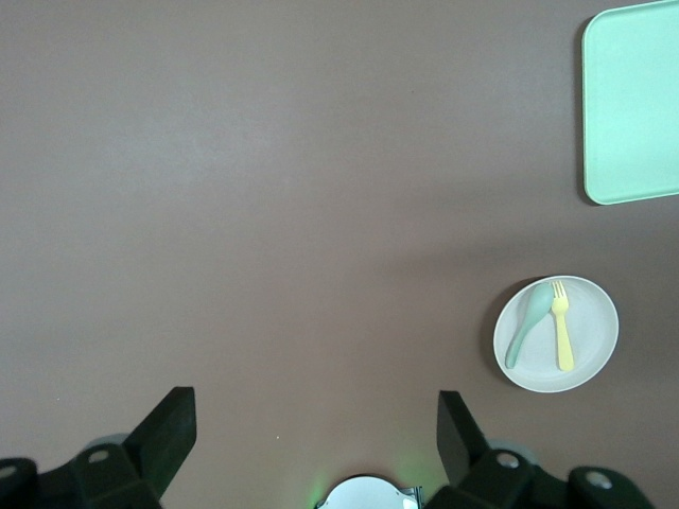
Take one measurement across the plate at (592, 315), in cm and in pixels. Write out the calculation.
Actual size ≈ 19.6 cm
Opposite edges: (494, 334), (617, 334)
Size in pixels = 617 − 494 = 123 px
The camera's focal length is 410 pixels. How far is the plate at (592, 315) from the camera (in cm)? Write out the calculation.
Depth = focal length × actual size ÷ size in pixels = 410 × 19.6 ÷ 123 = 65.3 cm
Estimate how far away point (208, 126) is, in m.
0.591
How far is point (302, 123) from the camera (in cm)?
59.2
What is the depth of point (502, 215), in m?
0.626
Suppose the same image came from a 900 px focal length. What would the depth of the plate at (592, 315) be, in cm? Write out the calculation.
Depth = focal length × actual size ÷ size in pixels = 900 × 19.6 ÷ 123 = 143.4 cm
